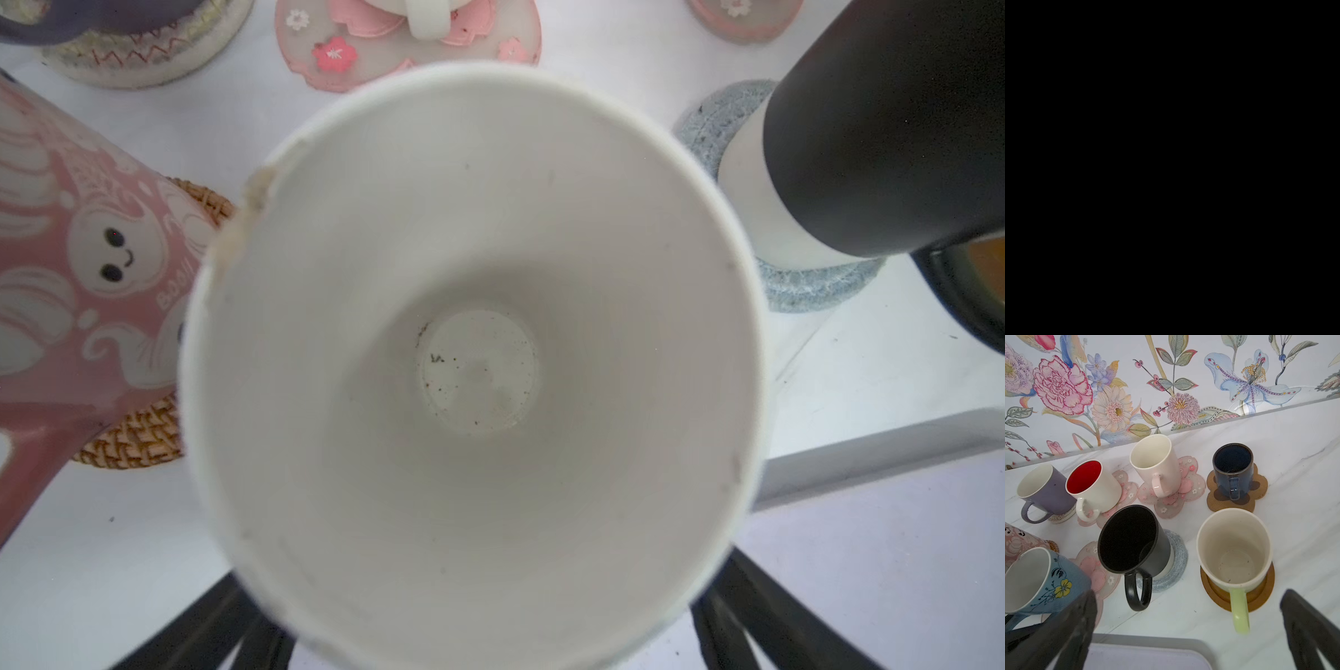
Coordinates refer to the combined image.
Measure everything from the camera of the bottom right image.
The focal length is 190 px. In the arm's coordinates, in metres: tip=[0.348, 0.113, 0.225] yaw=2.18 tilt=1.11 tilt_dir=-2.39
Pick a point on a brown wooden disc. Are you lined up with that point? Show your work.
Brown wooden disc: at (1265, 596)
Spot straight below the gripper: (1225, 624)
Gap right in the image ≈ 0.060 m
Gap up in the image ≈ 0.029 m
Image right, in the arm's axes = (cos(yaw), sin(yaw)) = (cos(2.18), sin(2.18)) = (-0.572, 0.820)
Image up, in the arm's axes = (-sin(yaw), cos(yaw)) = (-0.820, -0.572)
Move = gap right * image right + gap up * image up = 0.060 * (-0.572, 0.820) + 0.029 * (-0.820, -0.572) = (-0.058, 0.033) m
New position = tip + move = (0.348, 0.113) + (-0.058, 0.033) = (0.290, 0.146) m
Length of the move = sqrt((-0.058)^2 + 0.033^2) = 0.067 m
Lined up (within 0.02 m)? 0.067 >= 0.02, so no
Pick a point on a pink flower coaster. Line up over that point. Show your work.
Pink flower coaster: at (1095, 570)
Spot straight below the gripper: (1225, 624)
Gap right in the image ≈ -0.236 m
Gap up in the image ≈ 0.087 m
Image right, in the arm's axes = (cos(yaw), sin(yaw)) = (cos(2.18), sin(2.18)) = (-0.572, 0.820)
Image up, in the arm's axes = (-sin(yaw), cos(yaw)) = (-0.820, -0.572)
Move = gap right * image right + gap up * image up = -0.236 * (-0.572, 0.820) + 0.087 * (-0.820, -0.572) = (0.064, -0.243) m
New position = tip + move = (0.348, 0.113) + (0.064, -0.243) = (0.412, -0.130) m
Length of the move = sqrt(0.064^2 + (-0.243)^2) = 0.251 m
Lined up before moving (within 0.02 m)? 0.251 >= 0.02, so no
